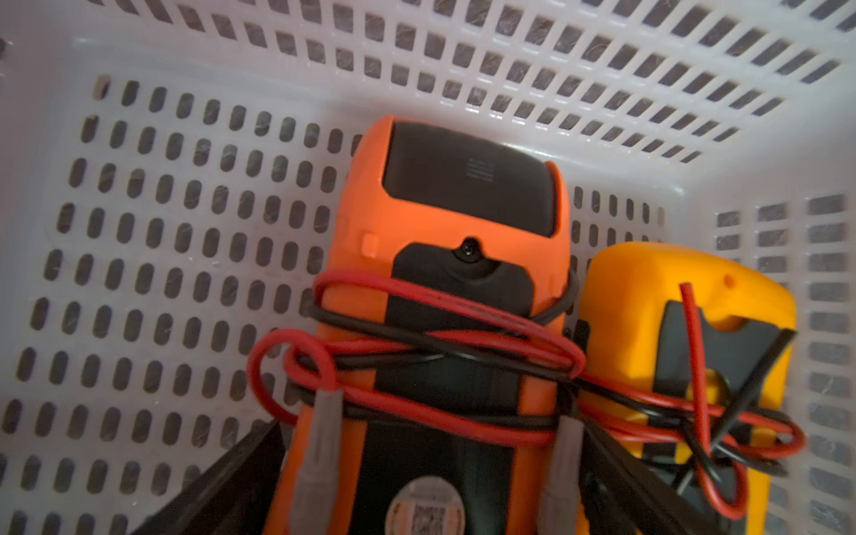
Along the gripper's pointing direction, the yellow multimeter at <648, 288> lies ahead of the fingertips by 22 mm.
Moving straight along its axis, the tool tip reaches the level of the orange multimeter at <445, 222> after 18 mm.
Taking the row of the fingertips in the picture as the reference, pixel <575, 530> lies below it.
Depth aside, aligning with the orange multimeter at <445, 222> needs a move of 6 mm to the right and 60 mm up.
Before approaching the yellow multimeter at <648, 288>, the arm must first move 73 mm to the right and 38 mm up.
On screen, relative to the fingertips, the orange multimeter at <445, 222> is higher.
